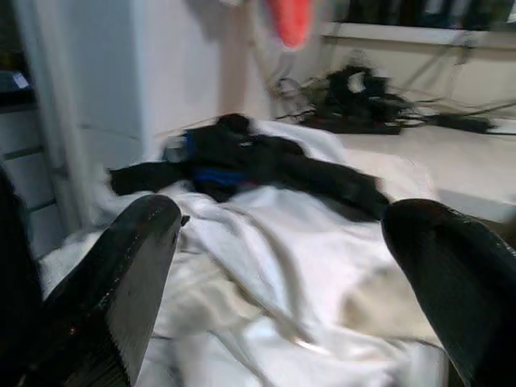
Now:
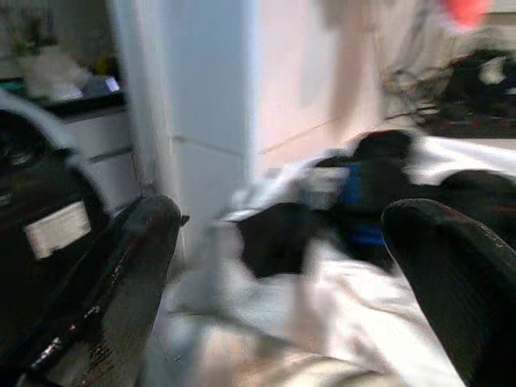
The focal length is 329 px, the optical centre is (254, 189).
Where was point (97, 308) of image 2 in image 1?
on the gripper
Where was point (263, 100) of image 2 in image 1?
[151, 93]
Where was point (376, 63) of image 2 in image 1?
[260, 71]
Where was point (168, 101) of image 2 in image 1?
[72, 93]
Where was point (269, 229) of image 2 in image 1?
[136, 173]
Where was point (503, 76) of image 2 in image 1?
[364, 87]
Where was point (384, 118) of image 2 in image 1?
[274, 117]
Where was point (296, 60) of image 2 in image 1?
[180, 63]
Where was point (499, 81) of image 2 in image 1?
[361, 91]
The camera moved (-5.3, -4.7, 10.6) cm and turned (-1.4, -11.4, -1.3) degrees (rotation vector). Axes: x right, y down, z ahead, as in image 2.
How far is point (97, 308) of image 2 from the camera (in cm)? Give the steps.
Match in image 1: it moves with the camera, so can't triangulate
Depth ~ 5.6 cm
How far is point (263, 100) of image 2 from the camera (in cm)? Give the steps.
Match in image 1: (151, 93)
Lens distortion: small
Corrected for the turn = (151, 93) rotated by (1.4, 11.4, 1.3) degrees = (221, 87)
Shift in x = 221 - 263 = -42 px
Pixels from centre = 221 - 254 = -33 px
Depth = (focal length * move right - pixels from centre * move ahead) / shift = (329 * (-5.3) - (-33) * 10.6) / (-42) = (-1743.7 - (-349.8)) / (-42) = -1393.9 / (-42) = 33.2 cm
